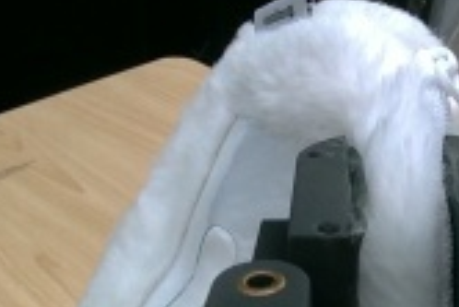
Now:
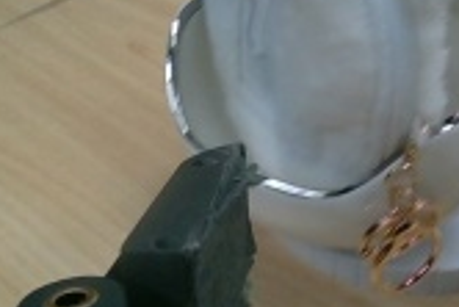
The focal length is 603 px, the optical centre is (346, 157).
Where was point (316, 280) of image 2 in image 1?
out of view
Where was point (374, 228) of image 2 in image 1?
out of view
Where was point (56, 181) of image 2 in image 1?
out of view
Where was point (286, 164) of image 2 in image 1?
out of view
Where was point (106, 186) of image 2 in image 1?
out of view
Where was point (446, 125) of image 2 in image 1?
out of view
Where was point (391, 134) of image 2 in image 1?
out of view
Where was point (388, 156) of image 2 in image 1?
out of view
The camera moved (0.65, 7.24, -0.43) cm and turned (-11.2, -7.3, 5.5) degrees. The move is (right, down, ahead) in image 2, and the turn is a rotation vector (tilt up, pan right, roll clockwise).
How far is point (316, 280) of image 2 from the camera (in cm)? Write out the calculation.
Same point in image 1: out of view, so can't triangulate
Depth ≈ 24.6 cm
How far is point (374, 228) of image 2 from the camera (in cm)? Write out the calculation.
Same point in image 1: out of view, so can't triangulate
Depth ≈ 18.4 cm
